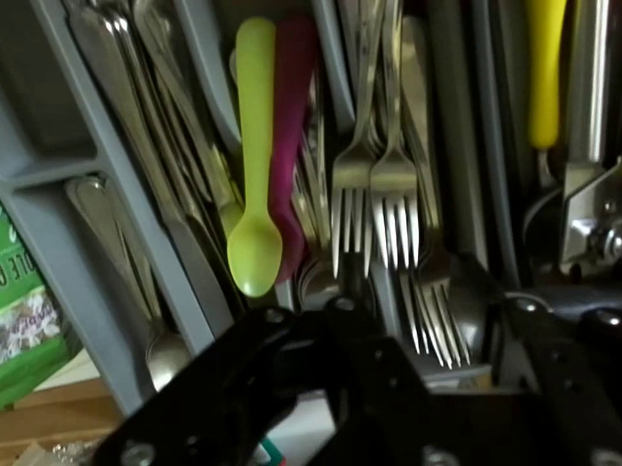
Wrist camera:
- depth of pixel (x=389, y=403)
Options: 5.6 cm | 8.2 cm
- 8.2 cm
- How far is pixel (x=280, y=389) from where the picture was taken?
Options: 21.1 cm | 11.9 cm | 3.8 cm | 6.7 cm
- 11.9 cm
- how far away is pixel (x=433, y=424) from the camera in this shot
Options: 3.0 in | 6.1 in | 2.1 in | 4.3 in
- 3.0 in
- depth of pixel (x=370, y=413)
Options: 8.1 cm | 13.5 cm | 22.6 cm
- 8.1 cm
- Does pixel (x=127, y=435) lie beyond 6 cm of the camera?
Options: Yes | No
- Yes
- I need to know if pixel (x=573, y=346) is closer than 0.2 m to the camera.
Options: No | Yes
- Yes
